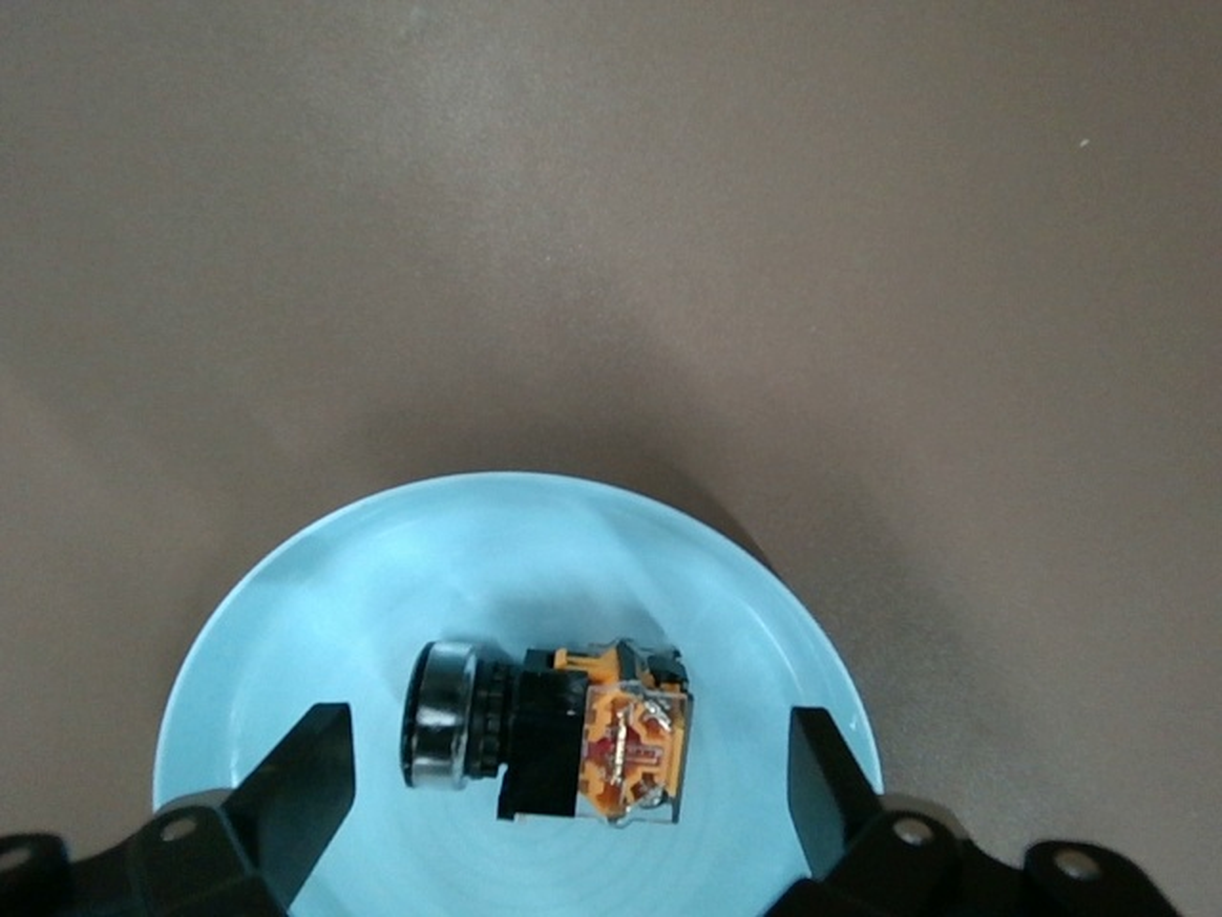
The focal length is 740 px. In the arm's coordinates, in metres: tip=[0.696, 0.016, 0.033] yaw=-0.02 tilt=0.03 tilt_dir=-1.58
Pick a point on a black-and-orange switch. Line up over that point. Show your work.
Black-and-orange switch: at (575, 742)
Spot straight below the gripper: (572, 729)
Error right in the image ≈ 0.001 m
Error up in the image ≈ -0.003 m
Image right, in the arm's axes = (cos(yaw), sin(yaw)) = (cos(-0.02), sin(-0.02)) = (1.000, -0.020)
Image up, in the arm's axes = (-sin(yaw), cos(yaw)) = (0.020, 1.000)
Move = error right * image right + error up * image up = 0.001 * (1.000, -0.020) + (-0.003) * (0.020, 1.000) = (0.001, -0.003) m
Goal = tip + move = (0.696, 0.016) + (0.001, -0.003) = (0.697, 0.013) m
Length of the move = sqrt(0.001^2 + (-0.003)^2) = 0.003 m
Lined up before the move (within 0.02 m)? 0.003 < 0.02, so yes
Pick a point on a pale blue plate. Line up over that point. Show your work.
Pale blue plate: at (384, 575)
Spot straight below the gripper: (572, 729)
Error right in the image ≈ -0.049 m
Error up in the image ≈ 0.031 m
Image right, in the arm's axes = (cos(yaw), sin(yaw)) = (cos(-0.02), sin(-0.02)) = (1.000, -0.020)
Image up, in the arm's axes = (-sin(yaw), cos(yaw)) = (0.020, 1.000)
Move = error right * image right + error up * image up = -0.049 * (1.000, -0.020) + 0.031 * (0.020, 1.000) = (-0.048, 0.032) m
Goal = tip + move = (0.696, 0.016) + (-0.048, 0.032) = (0.648, 0.048) m
Length of the move = sqrt((-0.048)^2 + 0.032^2) = 0.058 m
Lined up before the move (within 0.02 m)? 0.058 >= 0.02, so no
